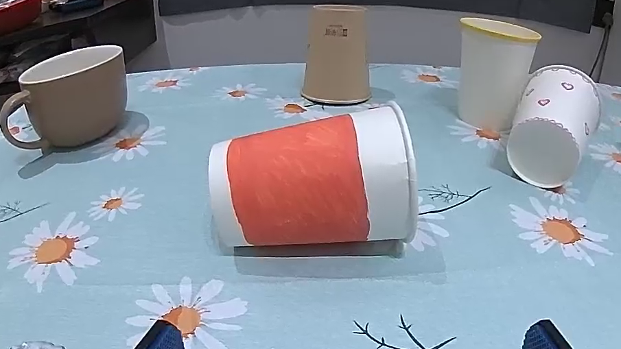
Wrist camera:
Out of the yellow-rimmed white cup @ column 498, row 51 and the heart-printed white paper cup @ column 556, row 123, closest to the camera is the heart-printed white paper cup.
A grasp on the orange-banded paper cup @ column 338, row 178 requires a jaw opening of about 56 mm.
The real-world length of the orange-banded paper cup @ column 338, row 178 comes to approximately 92 mm.
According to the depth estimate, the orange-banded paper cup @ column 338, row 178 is 179 mm from the camera.
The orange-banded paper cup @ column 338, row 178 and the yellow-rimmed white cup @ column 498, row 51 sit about 216 mm from each other.
